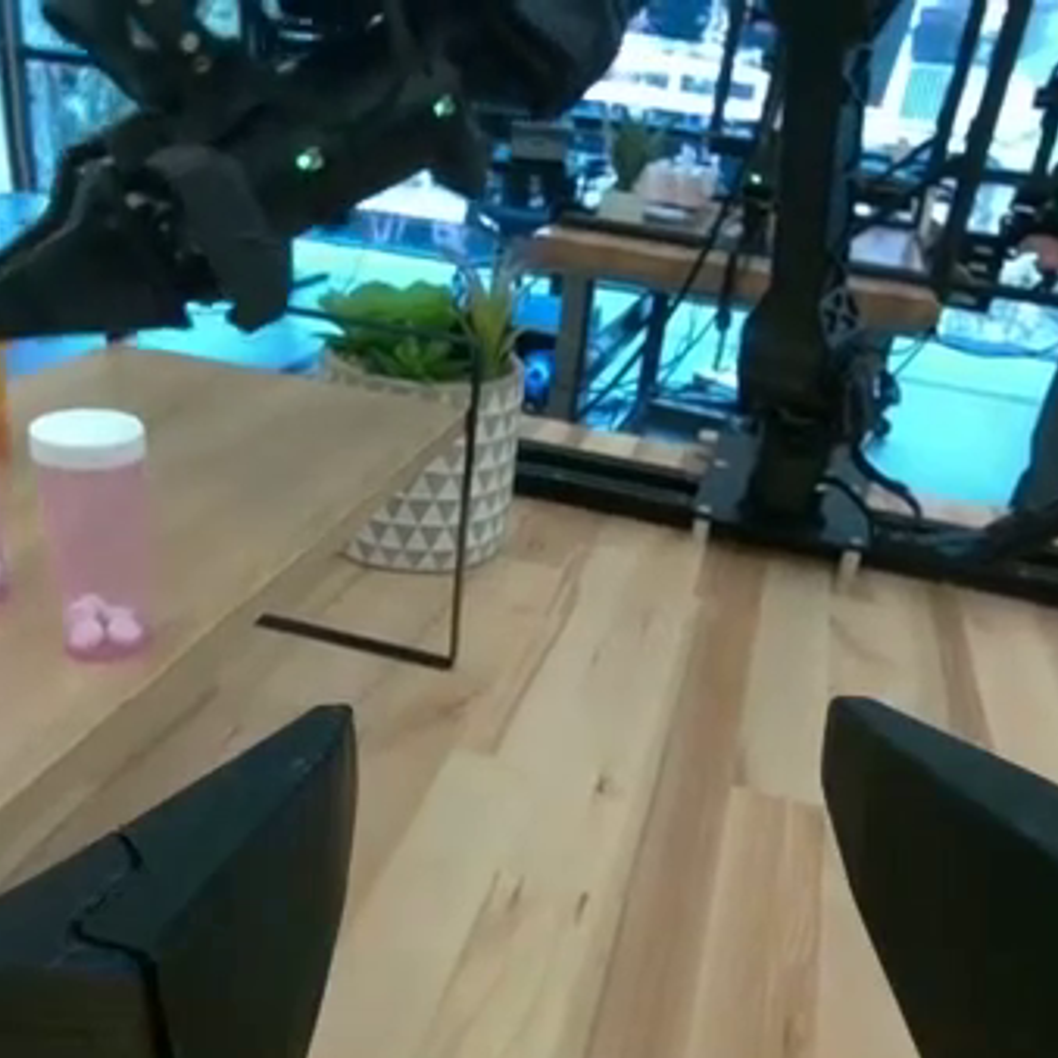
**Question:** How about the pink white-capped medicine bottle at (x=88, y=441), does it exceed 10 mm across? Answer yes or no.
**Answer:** Yes

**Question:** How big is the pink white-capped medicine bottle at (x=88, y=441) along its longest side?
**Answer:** 66 mm

